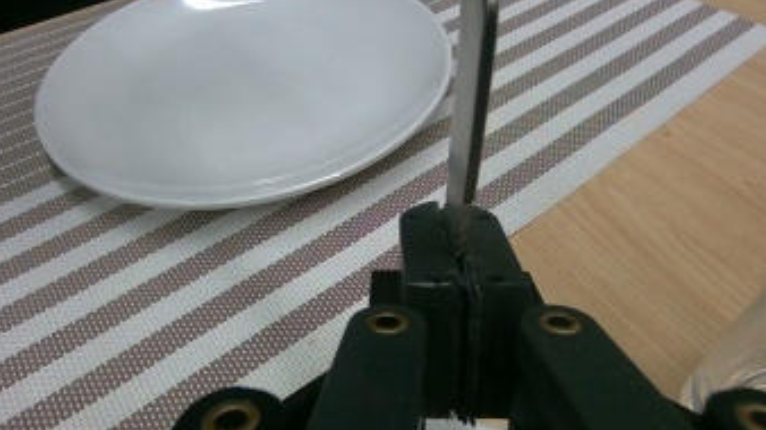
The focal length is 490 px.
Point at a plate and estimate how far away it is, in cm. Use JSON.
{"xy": [252, 78], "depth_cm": 25.9}
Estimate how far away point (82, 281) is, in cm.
18.4
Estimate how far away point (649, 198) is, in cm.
20.6
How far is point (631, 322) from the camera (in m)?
0.17
